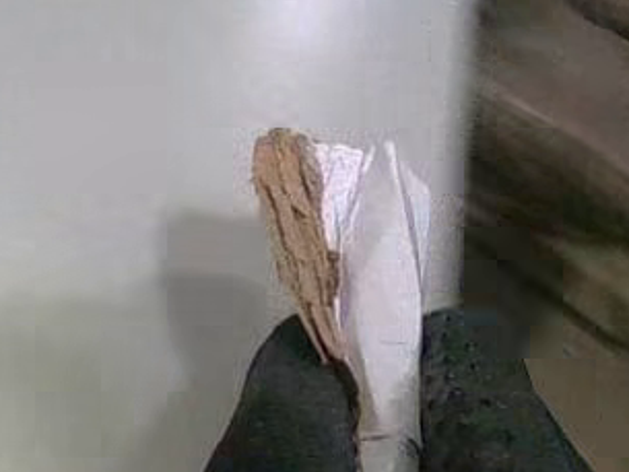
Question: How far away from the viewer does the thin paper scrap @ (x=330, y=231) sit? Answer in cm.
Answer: Approx. 9.8 cm.

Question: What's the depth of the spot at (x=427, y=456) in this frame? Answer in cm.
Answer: Approx. 7.3 cm.

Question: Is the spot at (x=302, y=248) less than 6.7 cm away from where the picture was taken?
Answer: No.

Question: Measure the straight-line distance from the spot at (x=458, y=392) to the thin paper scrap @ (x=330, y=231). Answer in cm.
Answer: Approx. 2.9 cm.

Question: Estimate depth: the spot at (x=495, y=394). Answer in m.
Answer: Approx. 0.075 m.

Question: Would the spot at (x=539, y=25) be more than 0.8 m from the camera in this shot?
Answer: Yes.

